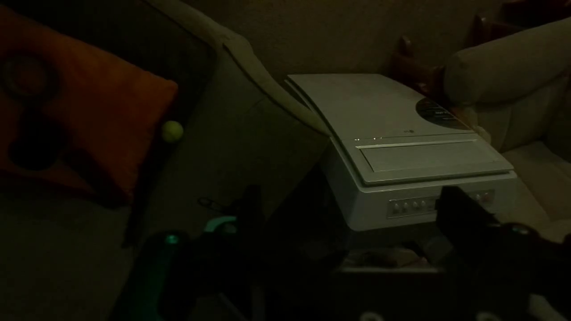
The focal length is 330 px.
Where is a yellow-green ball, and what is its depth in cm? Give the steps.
Location: (172, 132)
Edges: (172, 121), (172, 142)
Apparent size = 142 - 121 = 21 px
Real size ~ 6.1 cm
Distance = focal length * real size / apparent size = 330 * 6.1 / 21 = 95.9 cm
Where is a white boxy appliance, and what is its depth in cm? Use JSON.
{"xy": [401, 133], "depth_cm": 91.8}
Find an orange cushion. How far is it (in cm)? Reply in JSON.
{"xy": [98, 102], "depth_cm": 74.6}
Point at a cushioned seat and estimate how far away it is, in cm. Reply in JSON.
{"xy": [513, 71], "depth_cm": 109.7}
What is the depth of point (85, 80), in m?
0.724
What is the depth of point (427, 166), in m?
0.816
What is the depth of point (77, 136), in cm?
77.5
